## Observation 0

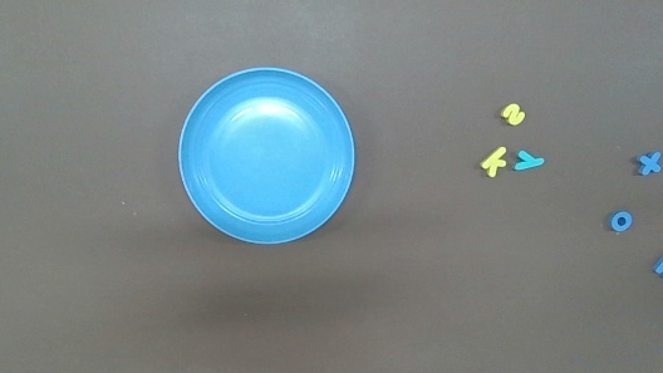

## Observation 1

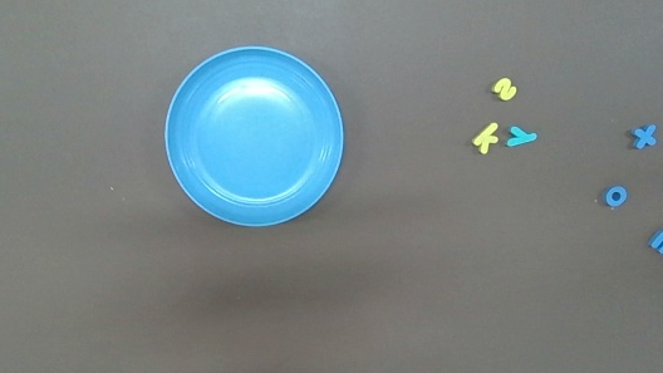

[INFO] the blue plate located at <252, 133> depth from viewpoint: 55.8 cm
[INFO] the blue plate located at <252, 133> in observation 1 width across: 19.8 cm
